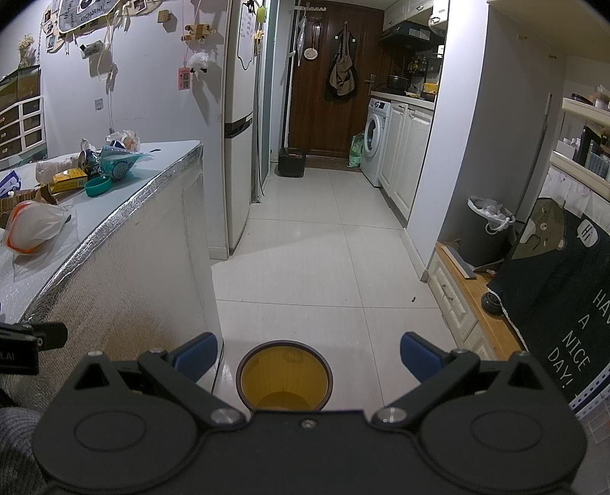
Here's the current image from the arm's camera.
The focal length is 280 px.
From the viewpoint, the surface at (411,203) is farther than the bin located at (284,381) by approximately 0.90 m.
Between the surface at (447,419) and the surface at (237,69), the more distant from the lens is the surface at (237,69).
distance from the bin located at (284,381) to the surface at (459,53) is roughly 1.65 m
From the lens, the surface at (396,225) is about 2.00 m away.
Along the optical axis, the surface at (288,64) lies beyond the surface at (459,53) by 1.41 m.
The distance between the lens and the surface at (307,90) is 2.71 m.
